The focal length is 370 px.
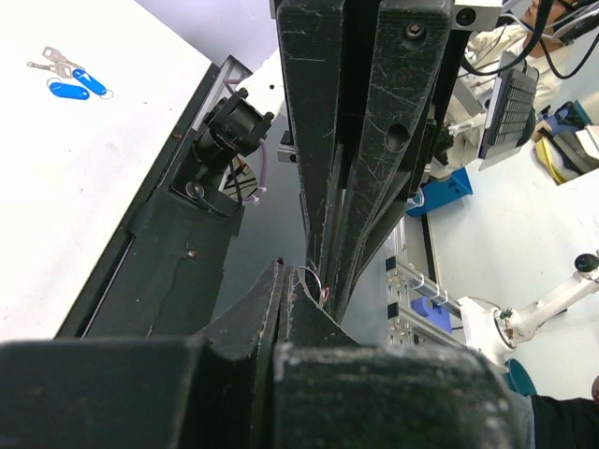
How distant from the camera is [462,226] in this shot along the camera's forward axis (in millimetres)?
2581

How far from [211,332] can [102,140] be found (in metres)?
0.508

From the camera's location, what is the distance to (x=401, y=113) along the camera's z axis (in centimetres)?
12.6

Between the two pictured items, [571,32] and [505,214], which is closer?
[571,32]

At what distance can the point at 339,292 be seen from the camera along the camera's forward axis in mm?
145

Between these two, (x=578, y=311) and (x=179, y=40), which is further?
(x=578, y=311)

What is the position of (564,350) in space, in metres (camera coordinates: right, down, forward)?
(1.292, 0.588, 1.758)

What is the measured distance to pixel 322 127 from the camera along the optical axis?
5.28 inches

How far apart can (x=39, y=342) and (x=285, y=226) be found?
63.4cm

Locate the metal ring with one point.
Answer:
(316, 277)

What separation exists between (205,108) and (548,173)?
7.886 ft

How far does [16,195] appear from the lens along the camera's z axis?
40.1 centimetres

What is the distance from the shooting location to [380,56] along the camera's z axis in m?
0.119

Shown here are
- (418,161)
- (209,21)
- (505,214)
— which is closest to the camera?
(418,161)

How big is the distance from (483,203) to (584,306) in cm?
95.3

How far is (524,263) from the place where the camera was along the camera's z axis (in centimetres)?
211.9

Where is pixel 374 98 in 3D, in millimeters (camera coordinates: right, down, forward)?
(27, -45, 126)

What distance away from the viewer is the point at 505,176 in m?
2.522
